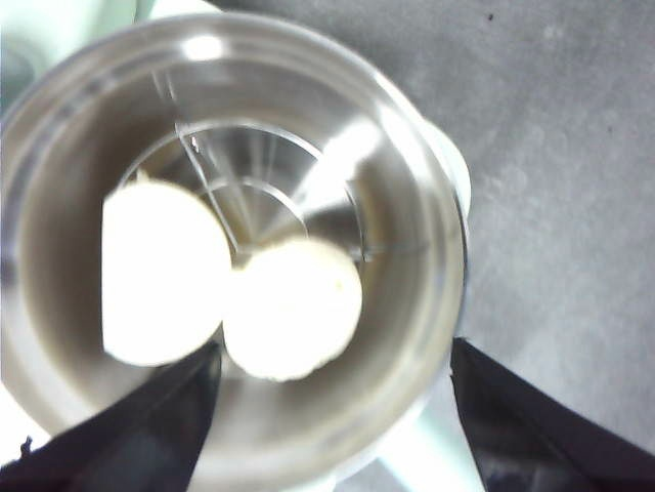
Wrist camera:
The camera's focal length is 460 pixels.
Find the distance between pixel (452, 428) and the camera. 30.6 cm
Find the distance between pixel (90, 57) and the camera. 13.6 cm
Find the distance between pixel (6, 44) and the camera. 17.2 cm
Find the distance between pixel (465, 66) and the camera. 27.8 cm
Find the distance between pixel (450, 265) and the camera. 15.2 cm
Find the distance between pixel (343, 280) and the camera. 16.8 cm
